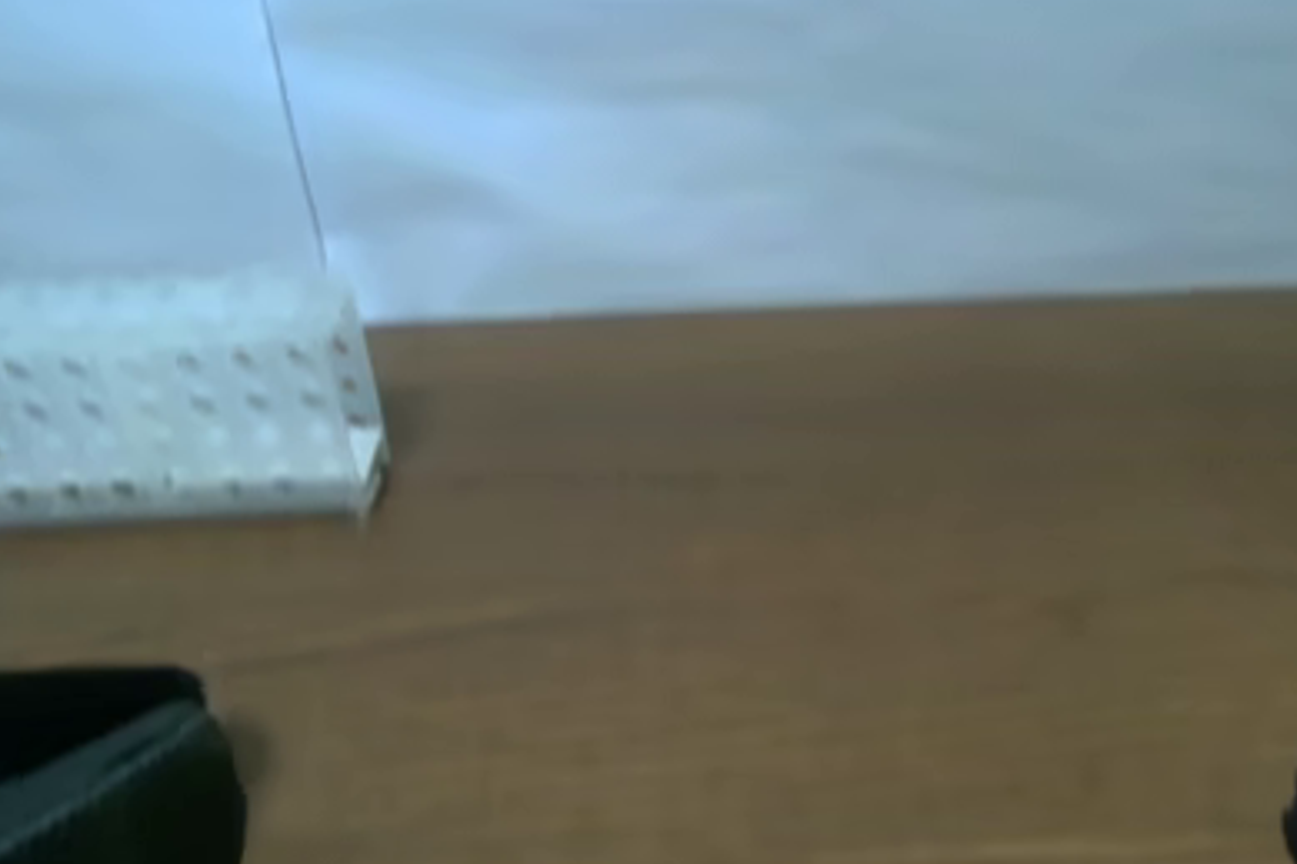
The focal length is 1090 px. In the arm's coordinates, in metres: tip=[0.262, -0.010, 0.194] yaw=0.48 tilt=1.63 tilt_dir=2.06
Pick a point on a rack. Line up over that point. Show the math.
Rack: at (128, 401)
Going straight down, the gripper lands: below the image
Gap right in the image ≈ -0.287 m
Gap up in the image ≈ 0.300 m
Image right, in the arm's axes = (cos(yaw), sin(yaw)) = (cos(0.48), sin(0.48)) = (0.887, 0.462)
Image up, in the arm's axes = (-sin(yaw), cos(yaw)) = (-0.462, 0.887)
Move = gap right * image right + gap up * image up = -0.287 * (0.887, 0.462) + 0.300 * (-0.462, 0.887) = (-0.393, 0.134) m
New position = tip + move = (0.262, -0.010) + (-0.393, 0.134) = (-0.131, 0.124) m
Distance to move = sqrt((-0.393)^2 + 0.134^2) = 0.415 m
Lined up to begin with (within 0.02 m)? 0.415 >= 0.02, so no
